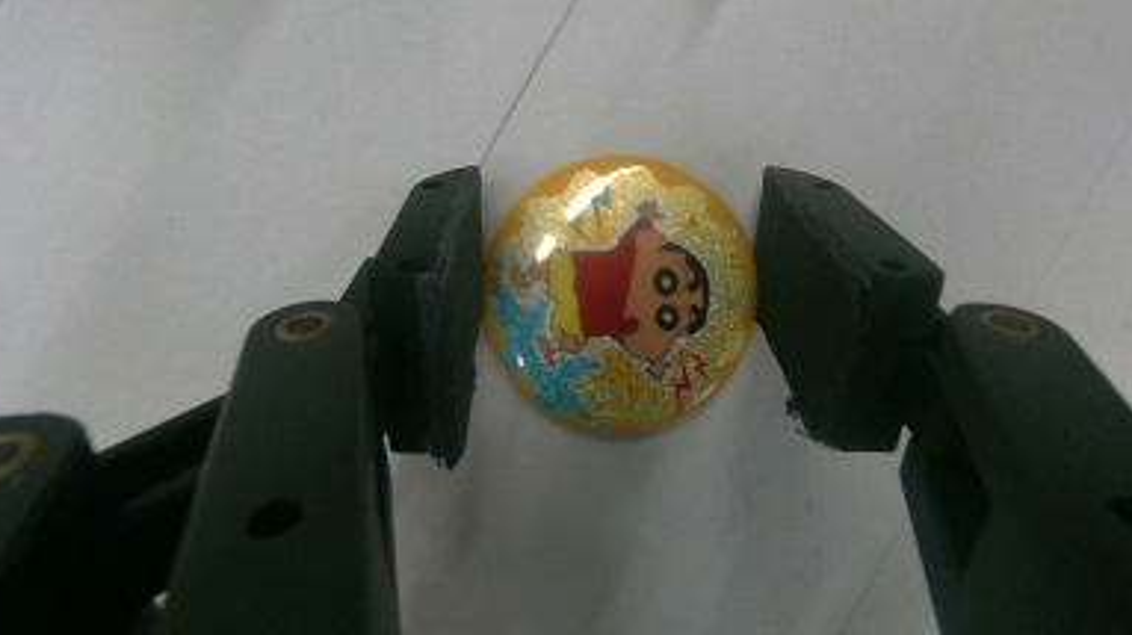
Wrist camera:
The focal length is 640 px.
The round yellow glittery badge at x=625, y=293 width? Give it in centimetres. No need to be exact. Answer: About 4 centimetres, judging by the image.
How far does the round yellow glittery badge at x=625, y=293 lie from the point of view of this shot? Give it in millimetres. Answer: 92 millimetres.
